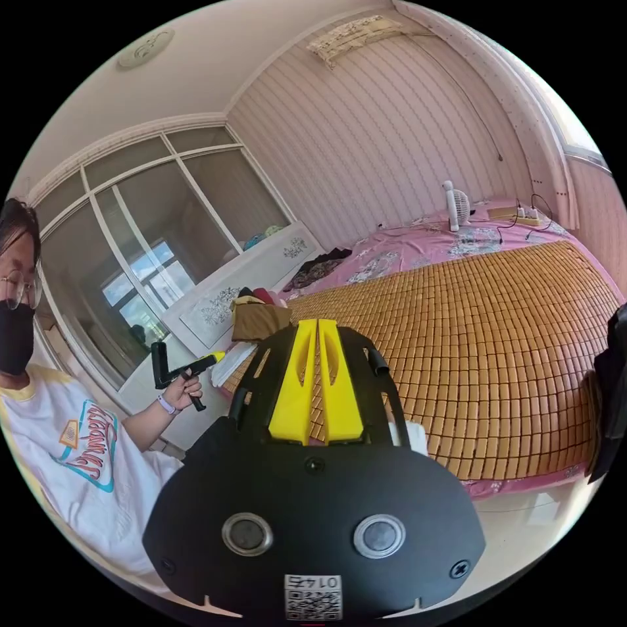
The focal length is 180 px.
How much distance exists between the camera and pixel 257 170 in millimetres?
1787

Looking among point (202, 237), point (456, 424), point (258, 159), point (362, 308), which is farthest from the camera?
point (258, 159)

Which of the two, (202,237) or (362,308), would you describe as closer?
(362,308)

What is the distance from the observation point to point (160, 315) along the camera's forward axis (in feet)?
3.593

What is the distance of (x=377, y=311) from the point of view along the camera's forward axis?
713 millimetres

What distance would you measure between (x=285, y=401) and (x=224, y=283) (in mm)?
1559

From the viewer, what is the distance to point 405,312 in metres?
0.612

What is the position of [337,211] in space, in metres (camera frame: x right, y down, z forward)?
(0.261, -1.132, 1.871)

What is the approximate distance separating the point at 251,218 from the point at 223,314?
3.766ft

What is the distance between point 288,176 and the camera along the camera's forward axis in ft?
5.858

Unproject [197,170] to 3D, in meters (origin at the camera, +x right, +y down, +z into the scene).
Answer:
(-1.203, -1.494, 1.362)

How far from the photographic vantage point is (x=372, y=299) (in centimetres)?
79.8

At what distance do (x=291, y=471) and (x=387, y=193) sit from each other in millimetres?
2050

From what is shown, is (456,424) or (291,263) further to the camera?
(291,263)

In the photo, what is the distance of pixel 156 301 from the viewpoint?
3.638 feet

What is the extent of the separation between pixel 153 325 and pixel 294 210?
1938 mm

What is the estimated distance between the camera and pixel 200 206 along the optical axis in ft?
4.581

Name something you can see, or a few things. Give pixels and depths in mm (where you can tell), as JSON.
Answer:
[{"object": "white T-shirt", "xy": [84, 458]}, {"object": "white garment", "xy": [230, 362], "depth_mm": 1027}, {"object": "mat", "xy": [472, 339], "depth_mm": 369}]
